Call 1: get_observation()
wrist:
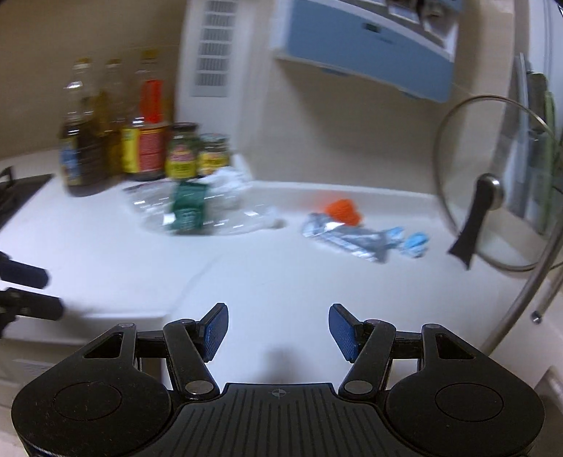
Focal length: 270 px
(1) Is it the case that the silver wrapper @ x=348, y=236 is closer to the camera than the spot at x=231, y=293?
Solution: No
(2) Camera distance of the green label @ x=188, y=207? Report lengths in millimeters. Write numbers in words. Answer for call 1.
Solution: Three hundred seventy-five millimetres
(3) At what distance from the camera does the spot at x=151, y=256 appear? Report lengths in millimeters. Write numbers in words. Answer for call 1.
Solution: Three hundred twenty-eight millimetres
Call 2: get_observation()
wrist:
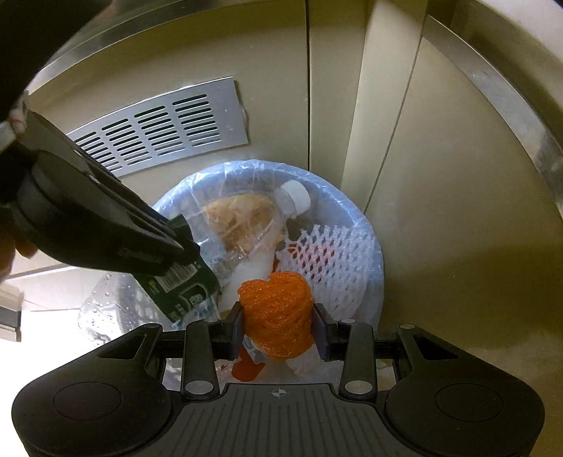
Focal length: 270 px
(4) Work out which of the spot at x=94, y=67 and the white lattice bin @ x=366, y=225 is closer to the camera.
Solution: The spot at x=94, y=67
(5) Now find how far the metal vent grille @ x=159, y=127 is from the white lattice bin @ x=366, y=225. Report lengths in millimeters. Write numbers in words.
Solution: Two hundred four millimetres
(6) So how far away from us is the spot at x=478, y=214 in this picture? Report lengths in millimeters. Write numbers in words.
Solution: Ninety-eight millimetres
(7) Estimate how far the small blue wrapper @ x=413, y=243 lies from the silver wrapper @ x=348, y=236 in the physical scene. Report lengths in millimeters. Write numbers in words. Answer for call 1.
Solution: One hundred seventeen millimetres
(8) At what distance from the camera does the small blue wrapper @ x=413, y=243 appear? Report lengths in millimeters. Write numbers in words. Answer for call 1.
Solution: Four hundred sixteen millimetres
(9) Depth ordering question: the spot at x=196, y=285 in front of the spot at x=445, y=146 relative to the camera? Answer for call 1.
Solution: Yes
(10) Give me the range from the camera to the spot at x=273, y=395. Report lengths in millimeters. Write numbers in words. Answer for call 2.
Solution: Fifty-two millimetres
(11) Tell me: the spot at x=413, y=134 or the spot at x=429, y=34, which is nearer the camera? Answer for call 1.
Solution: The spot at x=429, y=34
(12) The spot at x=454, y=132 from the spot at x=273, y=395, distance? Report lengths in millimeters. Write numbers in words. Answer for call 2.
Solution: One hundred twenty-eight millimetres
